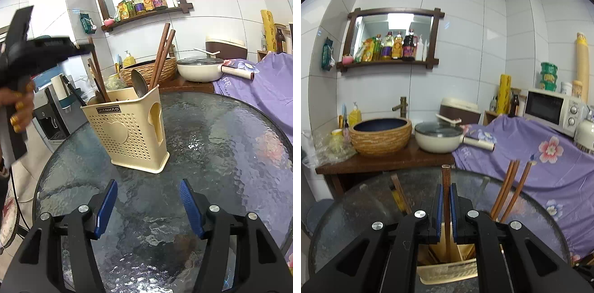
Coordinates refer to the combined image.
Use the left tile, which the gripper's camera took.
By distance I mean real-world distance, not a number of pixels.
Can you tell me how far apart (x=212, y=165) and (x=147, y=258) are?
0.206m

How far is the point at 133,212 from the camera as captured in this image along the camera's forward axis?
21.8cm

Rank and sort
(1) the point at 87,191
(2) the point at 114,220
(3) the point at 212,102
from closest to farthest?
1. (2) the point at 114,220
2. (1) the point at 87,191
3. (3) the point at 212,102

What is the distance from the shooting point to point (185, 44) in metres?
0.836

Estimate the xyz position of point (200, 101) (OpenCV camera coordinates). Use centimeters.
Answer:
(20.9, -17.4, 48.7)

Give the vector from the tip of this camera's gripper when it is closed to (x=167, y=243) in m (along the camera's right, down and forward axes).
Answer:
(0.028, 0.104, 0.033)

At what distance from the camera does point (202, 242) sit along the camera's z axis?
0.488 ft

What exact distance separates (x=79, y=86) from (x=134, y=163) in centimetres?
90.7

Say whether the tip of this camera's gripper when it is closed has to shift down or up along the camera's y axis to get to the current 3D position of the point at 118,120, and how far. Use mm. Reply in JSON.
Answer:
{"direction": "up", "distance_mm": 77}

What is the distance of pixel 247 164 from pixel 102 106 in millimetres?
291

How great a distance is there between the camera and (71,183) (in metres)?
0.307

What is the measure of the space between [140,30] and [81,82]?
64.2cm

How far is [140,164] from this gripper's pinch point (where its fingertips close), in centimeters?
14.9

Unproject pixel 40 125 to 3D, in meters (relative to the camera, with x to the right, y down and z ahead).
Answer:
(-0.868, -0.173, 0.887)

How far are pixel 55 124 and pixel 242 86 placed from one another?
1205mm

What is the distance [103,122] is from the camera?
23.6 centimetres

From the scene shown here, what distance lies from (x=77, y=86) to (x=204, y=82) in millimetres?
872

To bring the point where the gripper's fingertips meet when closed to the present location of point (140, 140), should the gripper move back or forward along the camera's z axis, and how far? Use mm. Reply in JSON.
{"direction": "forward", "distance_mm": 96}

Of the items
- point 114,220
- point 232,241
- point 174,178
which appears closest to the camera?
point 232,241

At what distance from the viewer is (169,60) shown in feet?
2.276

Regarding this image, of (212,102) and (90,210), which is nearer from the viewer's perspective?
(90,210)

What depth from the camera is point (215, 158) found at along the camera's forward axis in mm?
261

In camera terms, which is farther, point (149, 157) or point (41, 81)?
point (41, 81)

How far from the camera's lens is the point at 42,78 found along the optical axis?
679 mm

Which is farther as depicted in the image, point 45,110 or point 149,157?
point 45,110

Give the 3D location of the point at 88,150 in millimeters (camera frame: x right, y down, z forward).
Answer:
(-182, 14, 405)

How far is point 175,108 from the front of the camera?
48.0cm
